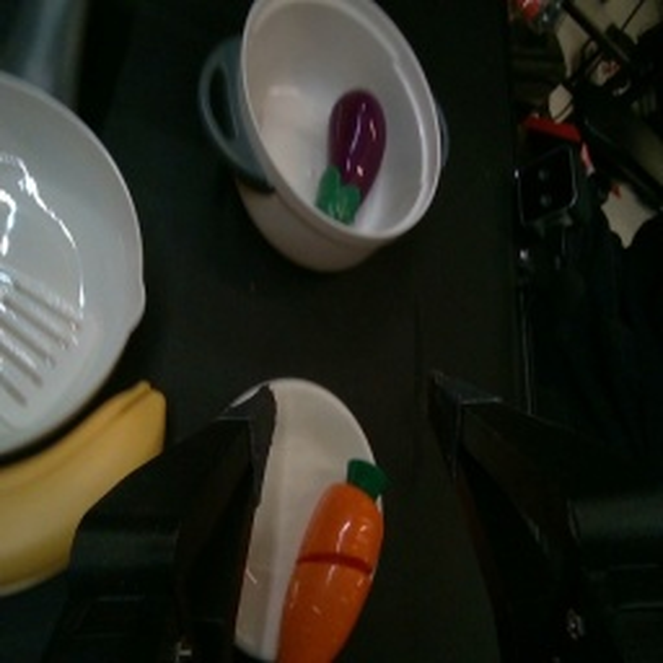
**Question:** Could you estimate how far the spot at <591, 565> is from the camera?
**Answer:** ~70 mm

